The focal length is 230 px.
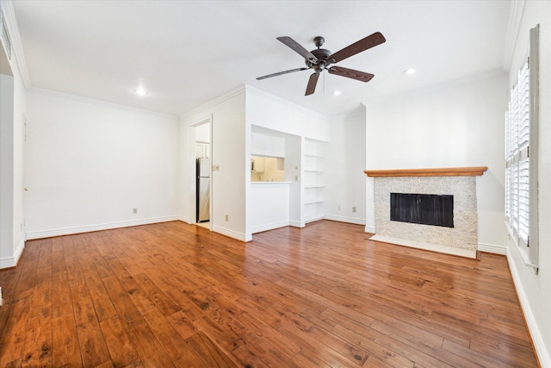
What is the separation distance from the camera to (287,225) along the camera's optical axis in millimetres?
5242

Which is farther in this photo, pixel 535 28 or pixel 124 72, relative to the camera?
pixel 124 72

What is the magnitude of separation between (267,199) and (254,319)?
10.1 feet

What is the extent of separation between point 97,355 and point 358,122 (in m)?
5.59

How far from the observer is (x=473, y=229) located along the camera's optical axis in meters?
3.46

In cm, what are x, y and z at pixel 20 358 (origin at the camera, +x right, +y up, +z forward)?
(-153, -105, 139)

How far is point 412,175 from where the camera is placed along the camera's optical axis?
12.9 feet

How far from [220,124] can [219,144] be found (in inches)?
14.9

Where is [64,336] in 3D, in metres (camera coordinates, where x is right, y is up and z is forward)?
(-1.45, -1.05, 1.59)

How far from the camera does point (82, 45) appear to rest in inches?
106

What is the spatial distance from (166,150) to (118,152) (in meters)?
1.01

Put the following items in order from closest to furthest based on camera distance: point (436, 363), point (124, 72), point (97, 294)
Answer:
point (436, 363)
point (97, 294)
point (124, 72)

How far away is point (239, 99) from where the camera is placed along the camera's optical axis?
13.1 ft

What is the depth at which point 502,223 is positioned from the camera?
3.29 meters

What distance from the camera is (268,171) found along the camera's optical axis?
646 centimetres

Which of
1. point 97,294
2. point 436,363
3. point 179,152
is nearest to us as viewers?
point 436,363

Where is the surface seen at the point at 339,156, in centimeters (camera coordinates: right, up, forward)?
(159, 68, 573)

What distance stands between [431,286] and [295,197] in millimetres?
3130

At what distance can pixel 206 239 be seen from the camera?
162 inches

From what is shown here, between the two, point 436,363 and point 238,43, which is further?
point 238,43

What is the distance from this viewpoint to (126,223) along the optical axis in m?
5.02

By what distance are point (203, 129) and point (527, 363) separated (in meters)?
6.24

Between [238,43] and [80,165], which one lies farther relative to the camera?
[80,165]
